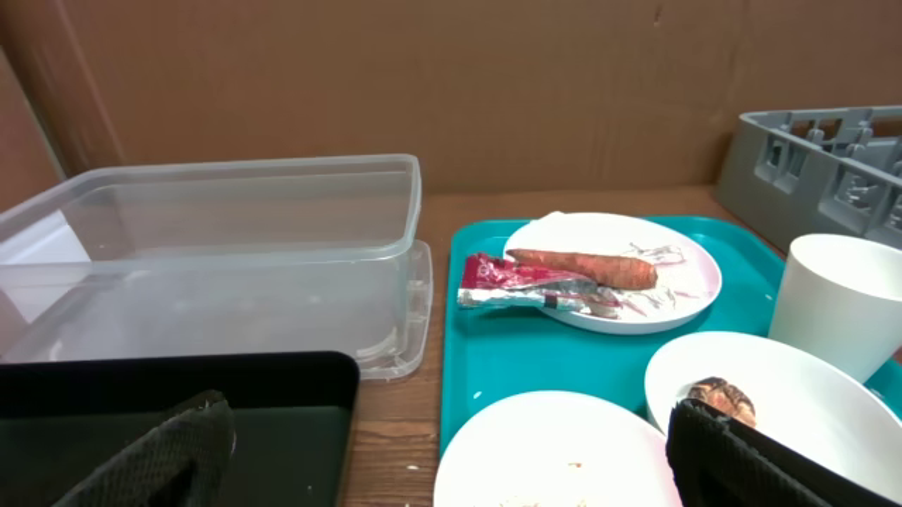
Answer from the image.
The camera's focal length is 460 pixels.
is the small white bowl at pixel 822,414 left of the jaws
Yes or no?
No.
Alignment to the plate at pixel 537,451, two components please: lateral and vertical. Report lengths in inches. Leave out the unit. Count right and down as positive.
1.8, 4.8
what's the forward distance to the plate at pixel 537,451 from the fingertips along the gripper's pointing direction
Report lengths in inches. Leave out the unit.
3.8
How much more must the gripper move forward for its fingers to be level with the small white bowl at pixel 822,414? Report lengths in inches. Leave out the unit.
4.7
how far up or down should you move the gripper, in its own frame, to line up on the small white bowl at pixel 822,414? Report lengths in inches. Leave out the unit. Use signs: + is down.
4.7
